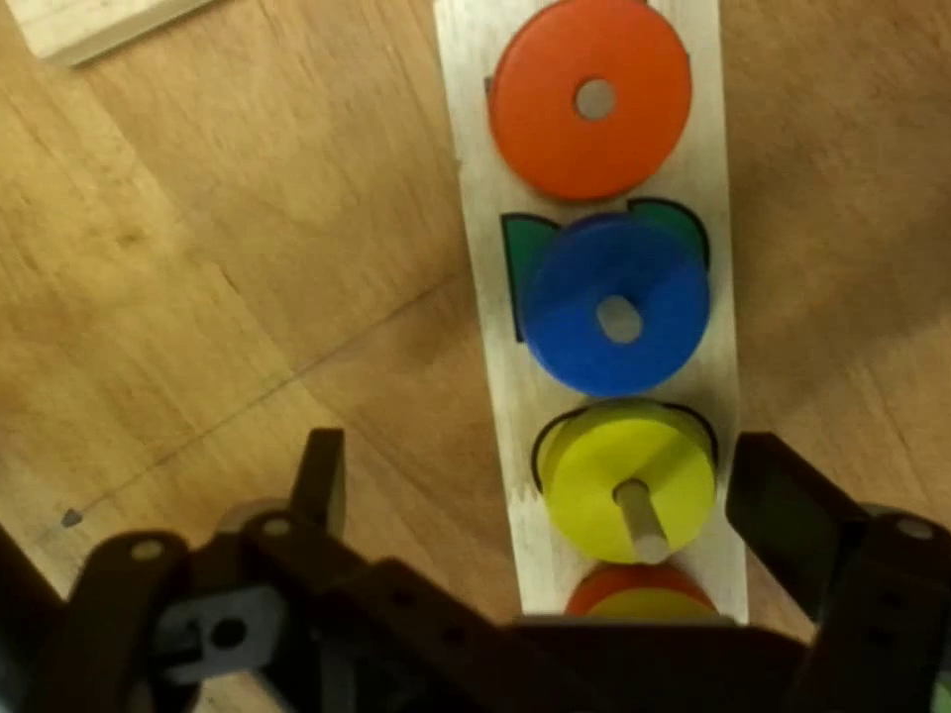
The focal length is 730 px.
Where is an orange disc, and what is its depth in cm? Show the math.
Location: (550, 140)
Opposite edges: (487, 101), (690, 101)
Size in the image = 690 − 487 = 203 px
Real size ≈ 4.2 cm
Depth = focal length × real size ÷ size in the image = 730 × 4.2 ÷ 203 = 15.1 cm
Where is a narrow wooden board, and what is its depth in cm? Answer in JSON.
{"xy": [550, 579], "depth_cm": 19.8}
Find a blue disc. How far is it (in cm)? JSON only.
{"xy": [614, 307], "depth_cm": 16.1}
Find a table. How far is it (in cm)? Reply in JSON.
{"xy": [213, 327], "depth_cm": 18.6}
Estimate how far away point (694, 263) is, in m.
0.156
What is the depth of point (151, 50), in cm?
16.6
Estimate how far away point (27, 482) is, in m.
0.205
